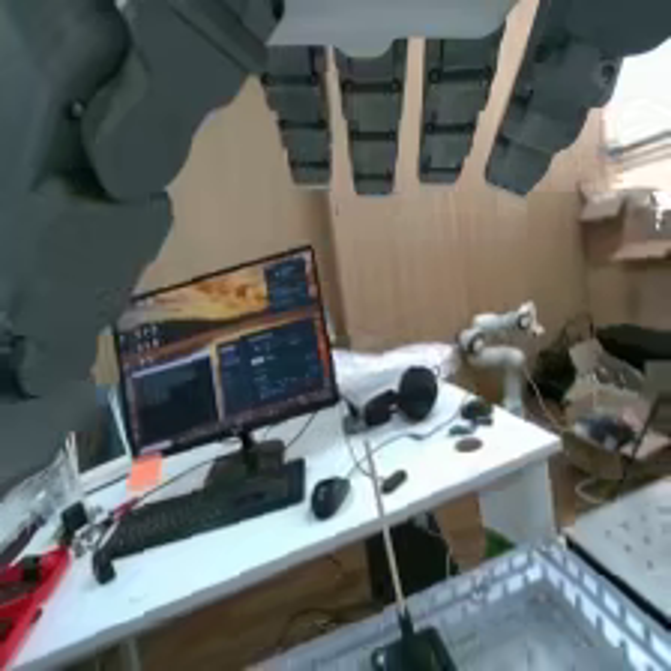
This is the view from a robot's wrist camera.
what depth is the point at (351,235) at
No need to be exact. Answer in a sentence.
The point at (351,235) has a depth from the camera of 2.5m.
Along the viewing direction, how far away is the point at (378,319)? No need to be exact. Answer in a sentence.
Measured from the camera, the point at (378,319) is 2.6m away.
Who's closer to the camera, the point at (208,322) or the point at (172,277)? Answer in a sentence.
Of the point at (208,322) and the point at (172,277), the one in front from the camera's view is the point at (208,322).
